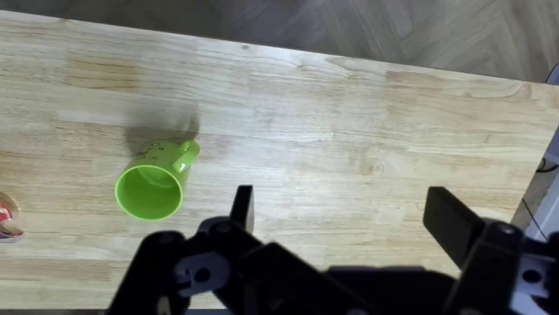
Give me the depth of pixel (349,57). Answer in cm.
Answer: Around 47.5cm.
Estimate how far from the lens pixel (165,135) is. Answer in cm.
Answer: The camera is 48.9cm from pixel (165,135).
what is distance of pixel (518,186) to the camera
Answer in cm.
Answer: It's 61.4cm away.
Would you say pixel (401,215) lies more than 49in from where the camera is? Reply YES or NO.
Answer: NO
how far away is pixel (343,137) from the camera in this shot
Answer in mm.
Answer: I'd say 526mm.
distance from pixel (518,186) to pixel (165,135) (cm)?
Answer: It comes to 64.9cm.
